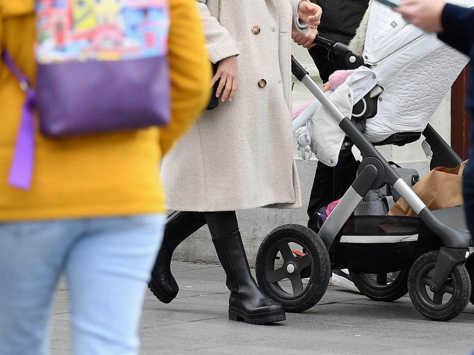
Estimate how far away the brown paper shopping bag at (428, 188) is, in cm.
1210.9
